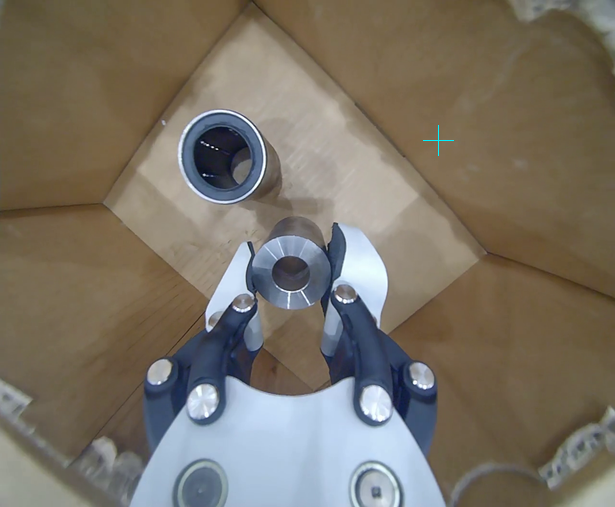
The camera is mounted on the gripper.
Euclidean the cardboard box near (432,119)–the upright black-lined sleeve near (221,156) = 139mm
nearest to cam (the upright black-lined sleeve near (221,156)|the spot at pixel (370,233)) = The upright black-lined sleeve near (221,156)
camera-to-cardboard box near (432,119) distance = 119mm
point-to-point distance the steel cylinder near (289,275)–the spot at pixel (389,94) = 123mm
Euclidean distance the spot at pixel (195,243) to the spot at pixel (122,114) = 112mm
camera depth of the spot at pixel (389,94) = 132mm
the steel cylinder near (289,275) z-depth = 104mm
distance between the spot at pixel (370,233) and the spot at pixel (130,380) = 195mm
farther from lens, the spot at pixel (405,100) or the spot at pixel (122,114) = The spot at pixel (122,114)
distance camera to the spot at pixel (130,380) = 126mm
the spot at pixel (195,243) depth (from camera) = 212mm
